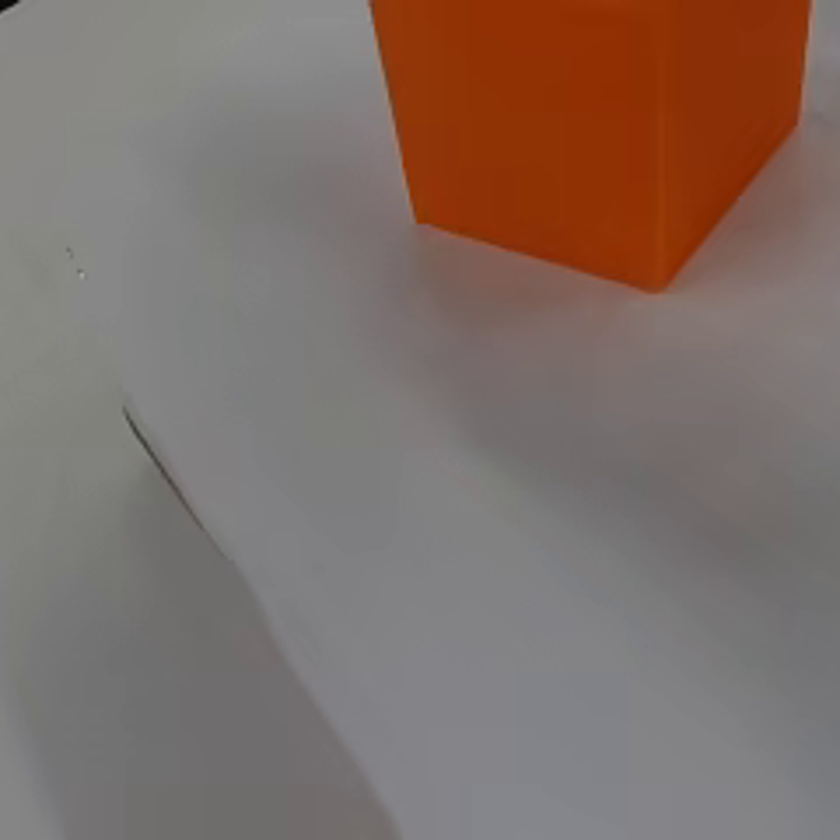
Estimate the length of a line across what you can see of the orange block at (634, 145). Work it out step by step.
True span ≈ 12.1 cm
Endpoints: (400, 145), (782, 145)
Span in pixels = 782 - 400 = 382 px
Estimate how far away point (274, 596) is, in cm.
28.4
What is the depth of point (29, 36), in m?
0.544
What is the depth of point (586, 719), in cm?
24.1
